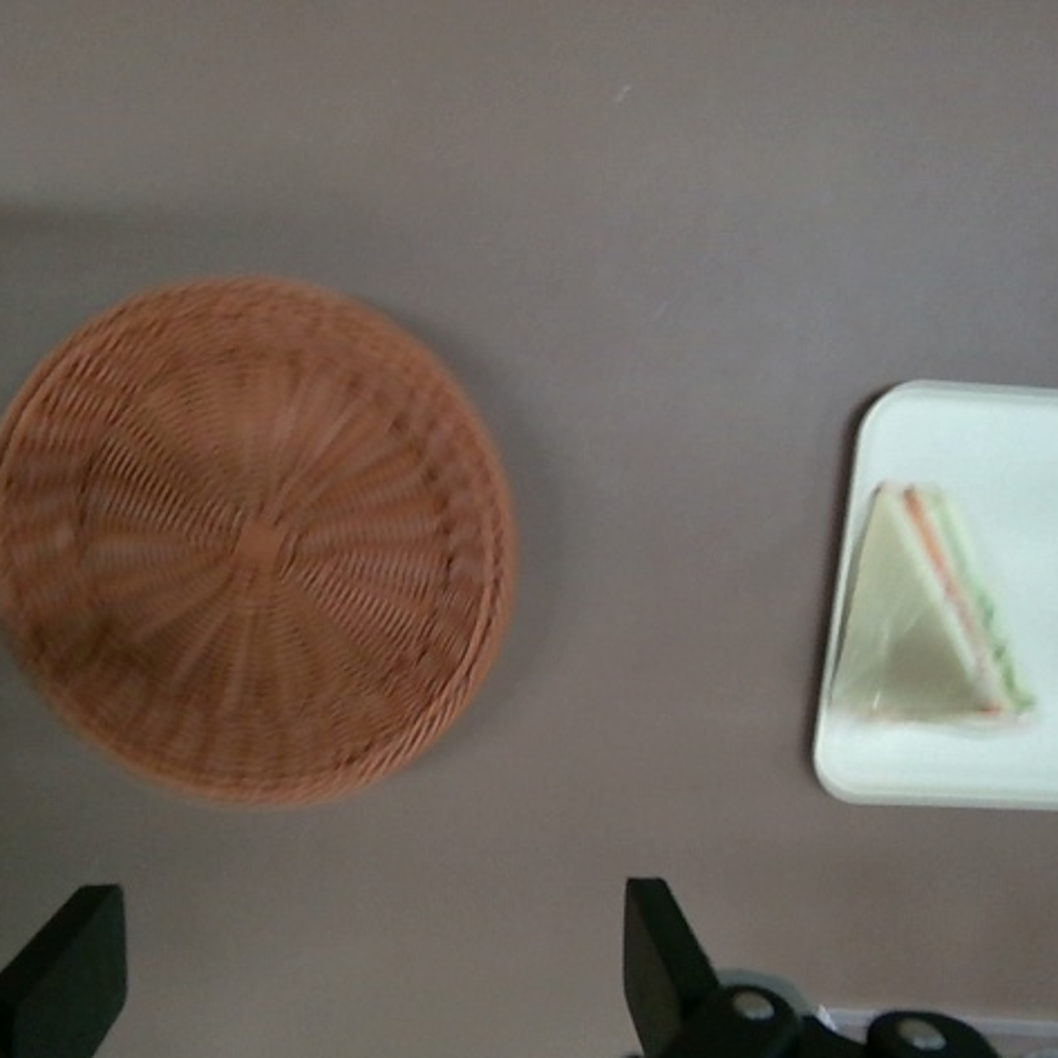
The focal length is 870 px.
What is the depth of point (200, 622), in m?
0.523
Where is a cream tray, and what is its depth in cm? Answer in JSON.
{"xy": [1030, 763], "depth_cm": 56.9}
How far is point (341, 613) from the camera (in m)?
0.525
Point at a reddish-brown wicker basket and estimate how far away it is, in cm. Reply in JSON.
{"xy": [249, 540], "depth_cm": 51.3}
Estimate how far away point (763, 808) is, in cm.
57.2
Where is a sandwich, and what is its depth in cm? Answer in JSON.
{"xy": [929, 616], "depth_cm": 54.5}
